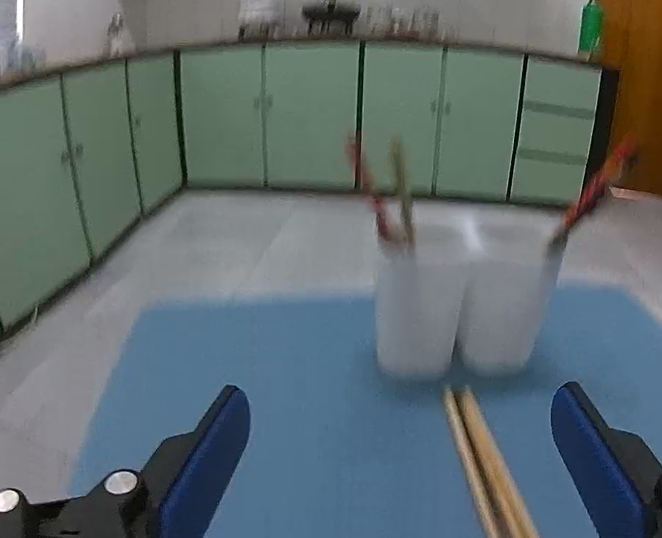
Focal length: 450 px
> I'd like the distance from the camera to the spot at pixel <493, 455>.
About 11.3 inches
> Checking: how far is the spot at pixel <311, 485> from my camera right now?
About 11.0 inches
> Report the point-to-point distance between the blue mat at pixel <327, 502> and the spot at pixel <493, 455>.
About 4.8 inches
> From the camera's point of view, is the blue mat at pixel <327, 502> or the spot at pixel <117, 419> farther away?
The spot at pixel <117, 419>
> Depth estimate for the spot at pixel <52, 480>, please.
About 31.0 inches
